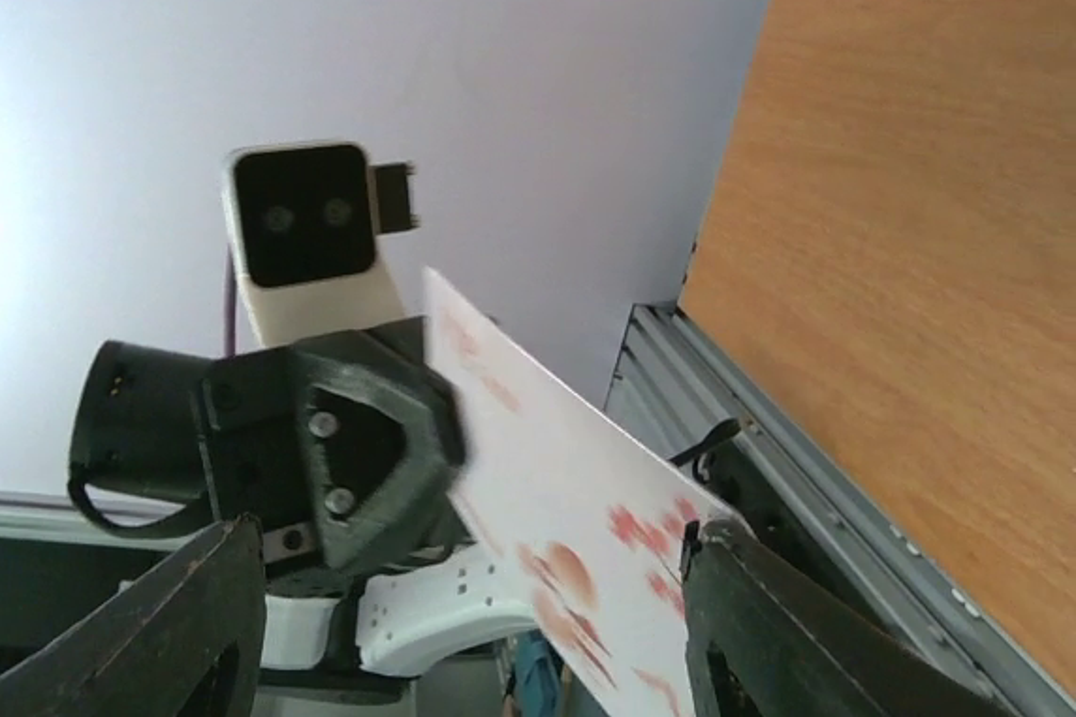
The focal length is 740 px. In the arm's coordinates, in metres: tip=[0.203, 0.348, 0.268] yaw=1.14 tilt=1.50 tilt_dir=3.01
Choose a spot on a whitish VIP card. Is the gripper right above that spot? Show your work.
Whitish VIP card: pixel (580, 510)
Where the gripper would land: (667, 583)
Error right in the picture ≈ -0.012 m
Error up in the picture ≈ 0.016 m
Picture right, in the arm's axes = (cos(yaw), sin(yaw)) = (cos(1.14), sin(1.14)) = (0.418, 0.909)
Picture up, in the arm's axes = (-sin(yaw), cos(yaw)) = (-0.909, 0.418)
Move = error right × picture right + error up × picture up = -0.012 × (0.418, 0.909) + 0.016 × (-0.909, 0.418) = (-0.020, -0.004) m
Goal = tip + move = (0.203, 0.348) + (-0.020, -0.004) = (0.183, 0.344) m
Length of the move = √((-0.020)² + (-0.004)²) = 0.02040 m
Lined up (within 0.02 m)? 0.02040 ≥ 0.02, so no
